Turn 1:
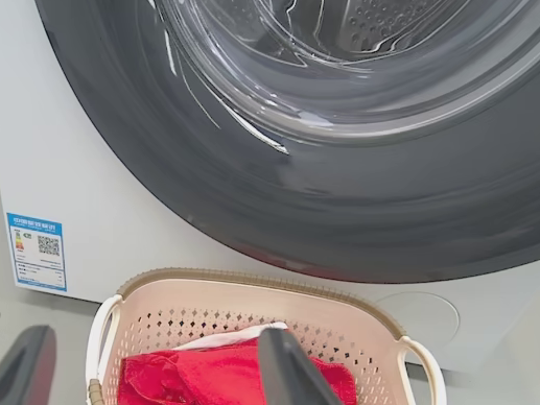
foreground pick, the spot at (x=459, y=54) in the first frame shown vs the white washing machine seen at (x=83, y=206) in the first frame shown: the spot at (x=459, y=54) in the first frame shown
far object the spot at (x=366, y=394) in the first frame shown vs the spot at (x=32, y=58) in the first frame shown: the spot at (x=366, y=394) in the first frame shown
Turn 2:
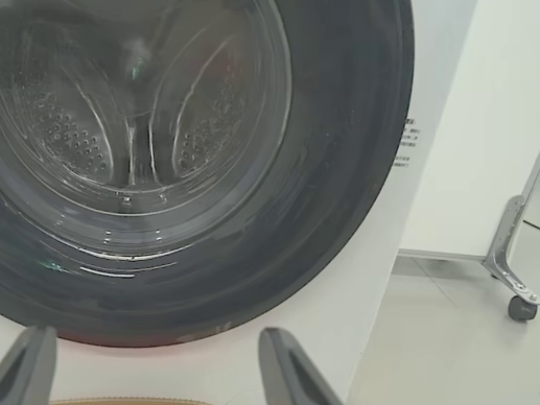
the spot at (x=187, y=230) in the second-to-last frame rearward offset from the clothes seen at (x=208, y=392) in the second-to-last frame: 8.5 cm
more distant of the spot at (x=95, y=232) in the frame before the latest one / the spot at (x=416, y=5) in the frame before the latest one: the spot at (x=95, y=232) in the frame before the latest one
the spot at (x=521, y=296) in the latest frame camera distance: 117.6 cm
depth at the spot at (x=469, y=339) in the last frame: 107.4 cm
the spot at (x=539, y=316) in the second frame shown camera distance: 124.2 cm
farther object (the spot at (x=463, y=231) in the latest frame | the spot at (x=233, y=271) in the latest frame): the spot at (x=463, y=231) in the latest frame
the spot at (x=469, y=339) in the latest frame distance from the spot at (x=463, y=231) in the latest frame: 26.6 cm
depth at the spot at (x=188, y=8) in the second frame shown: 44.6 cm
